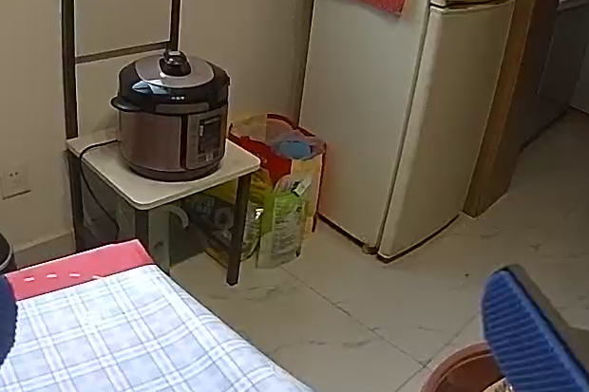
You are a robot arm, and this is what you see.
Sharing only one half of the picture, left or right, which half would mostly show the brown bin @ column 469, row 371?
right
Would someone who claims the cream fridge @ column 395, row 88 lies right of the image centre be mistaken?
no
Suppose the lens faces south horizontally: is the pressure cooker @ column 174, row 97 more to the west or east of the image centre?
east
